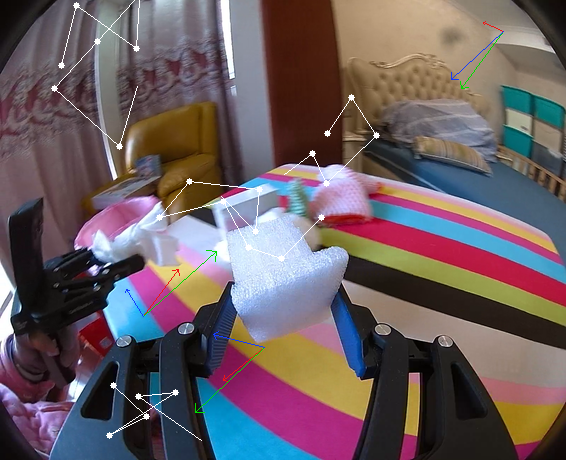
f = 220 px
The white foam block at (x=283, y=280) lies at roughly 101 mm from the camera.
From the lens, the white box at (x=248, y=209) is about 291 mm away.
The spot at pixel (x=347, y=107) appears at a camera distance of 1693 mm.
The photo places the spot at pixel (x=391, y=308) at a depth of 198 mm.
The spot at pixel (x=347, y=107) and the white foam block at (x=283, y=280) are 2060 mm apart.
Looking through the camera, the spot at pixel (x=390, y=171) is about 1431 mm away.
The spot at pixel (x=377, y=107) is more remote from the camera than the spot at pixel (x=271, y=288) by 1502 mm.
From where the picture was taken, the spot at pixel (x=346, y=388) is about 139 mm away.
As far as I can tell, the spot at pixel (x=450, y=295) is 191 mm from the camera.
